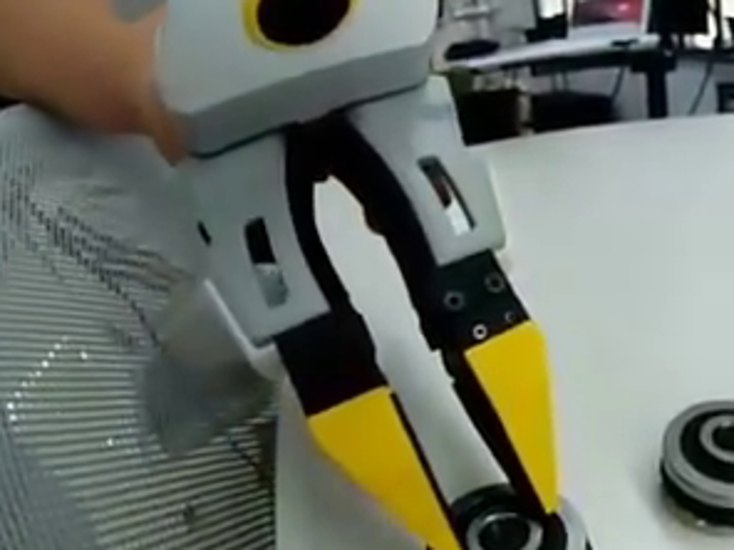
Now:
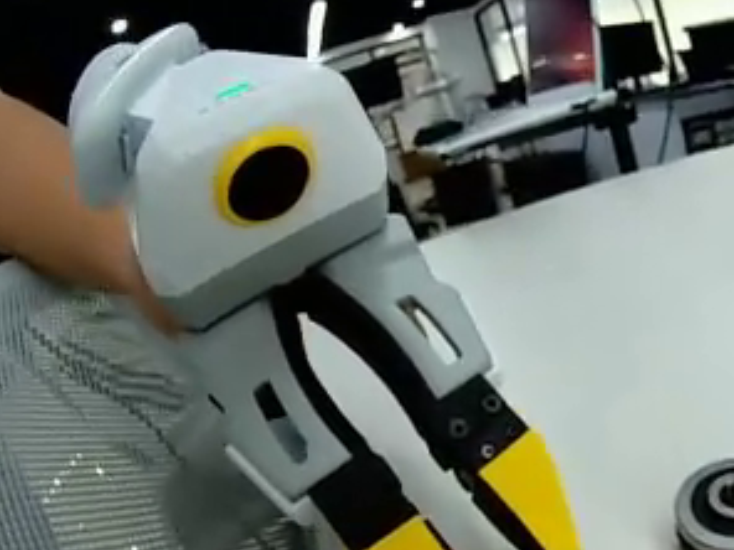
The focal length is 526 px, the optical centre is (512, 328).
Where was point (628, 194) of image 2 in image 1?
[658, 136]
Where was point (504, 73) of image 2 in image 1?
[547, 10]
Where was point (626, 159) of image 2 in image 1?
[656, 108]
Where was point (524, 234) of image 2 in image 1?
[547, 155]
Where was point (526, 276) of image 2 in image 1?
[541, 194]
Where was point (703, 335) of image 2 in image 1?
[714, 279]
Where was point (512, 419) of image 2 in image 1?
[512, 304]
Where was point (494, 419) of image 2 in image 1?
[494, 300]
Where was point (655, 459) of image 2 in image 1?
[649, 390]
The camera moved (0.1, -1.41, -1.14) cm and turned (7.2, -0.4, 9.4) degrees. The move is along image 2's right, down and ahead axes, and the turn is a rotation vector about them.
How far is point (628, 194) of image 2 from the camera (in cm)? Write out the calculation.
Same point in image 1: (658, 136)
Lens distortion: too large to triangulate
Estimated depth ~ 57.7 cm
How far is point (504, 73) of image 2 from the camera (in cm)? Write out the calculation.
Same point in image 1: (547, 10)
Lens distortion: too large to triangulate
Estimated depth ~ 449.0 cm
